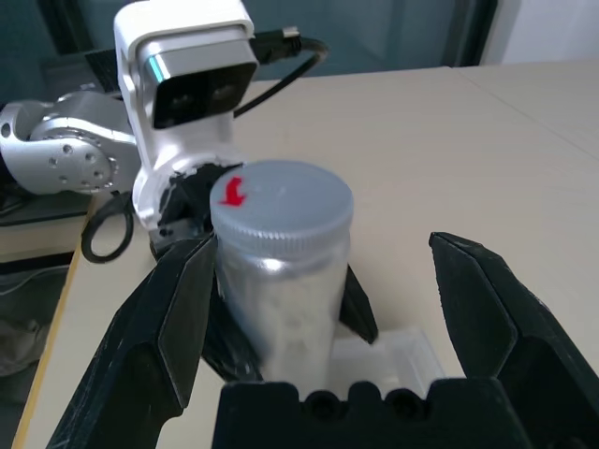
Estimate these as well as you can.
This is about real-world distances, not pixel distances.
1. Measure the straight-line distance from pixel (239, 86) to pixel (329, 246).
My estimate is 82 mm.
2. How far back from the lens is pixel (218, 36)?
That's 139 mm.
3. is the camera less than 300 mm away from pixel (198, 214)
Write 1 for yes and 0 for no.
1
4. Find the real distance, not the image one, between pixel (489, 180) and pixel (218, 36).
It's about 337 mm.
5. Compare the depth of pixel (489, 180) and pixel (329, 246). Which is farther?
Pixel (489, 180) lies farther out.
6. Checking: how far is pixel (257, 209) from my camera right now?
121 mm from the camera.
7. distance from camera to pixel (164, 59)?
Maybe 135 mm.
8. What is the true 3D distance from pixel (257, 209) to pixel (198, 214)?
Around 58 mm, point to point.
